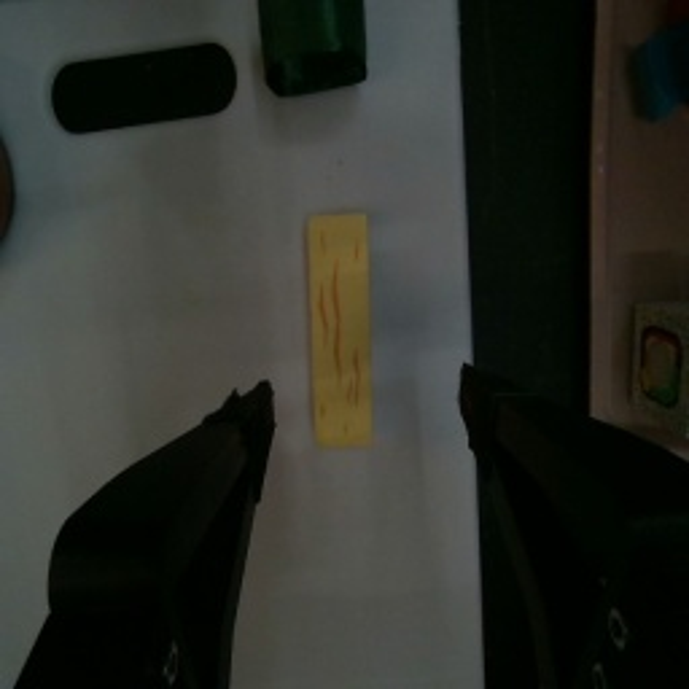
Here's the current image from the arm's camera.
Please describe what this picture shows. A dimly lit view shows two dark gripper fingers on either side of a yellow rectangular block on a white surface, with a green object and a dark rounded shape nearby and a pinkish tray to the right.
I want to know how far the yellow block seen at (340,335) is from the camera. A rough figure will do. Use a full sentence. From where the picture was taken, the yellow block seen at (340,335) is about 20 cm away.
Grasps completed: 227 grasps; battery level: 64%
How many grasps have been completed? A total of 227 grasps have been completed.
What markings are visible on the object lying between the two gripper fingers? Thin reddish-brown streaks
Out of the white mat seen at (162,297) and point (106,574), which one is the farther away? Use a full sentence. Of the white mat seen at (162,297) and point (106,574), the one farther from the camera is the white mat seen at (162,297).
